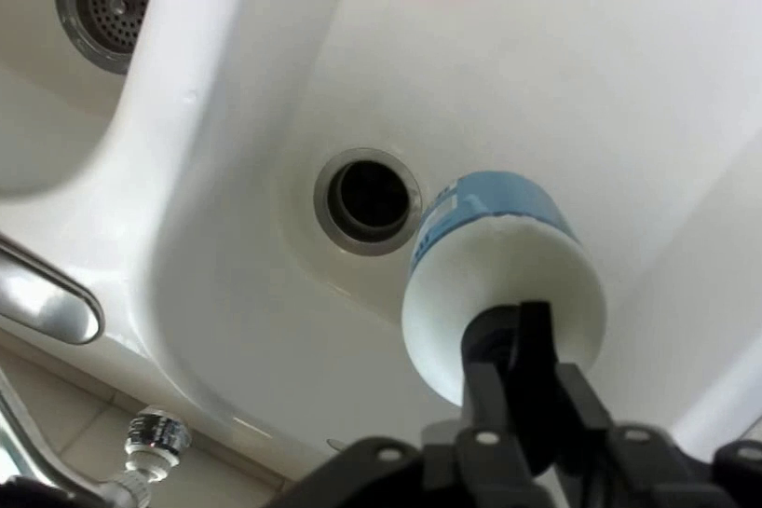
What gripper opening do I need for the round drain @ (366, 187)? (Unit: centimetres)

The width of the round drain @ (366, 187) is 11.1 centimetres.

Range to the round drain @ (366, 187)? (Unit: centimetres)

The depth of the round drain @ (366, 187) is 71.6 centimetres.

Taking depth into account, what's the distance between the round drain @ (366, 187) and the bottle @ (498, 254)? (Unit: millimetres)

Taking depth into account, the round drain @ (366, 187) and the bottle @ (498, 254) are 549 millimetres apart.

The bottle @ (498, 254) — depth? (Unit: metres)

The camera is separated from the bottle @ (498, 254) by 0.186 metres.

